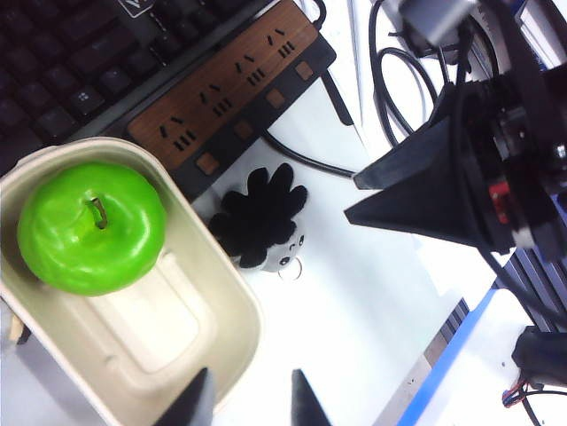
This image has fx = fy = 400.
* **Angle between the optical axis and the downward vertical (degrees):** 31 degrees
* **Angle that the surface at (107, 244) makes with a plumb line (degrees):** 83 degrees
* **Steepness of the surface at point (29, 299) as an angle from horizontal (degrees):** 75 degrees
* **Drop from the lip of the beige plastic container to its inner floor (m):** 0.049 meters
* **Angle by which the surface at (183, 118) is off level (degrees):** 2 degrees
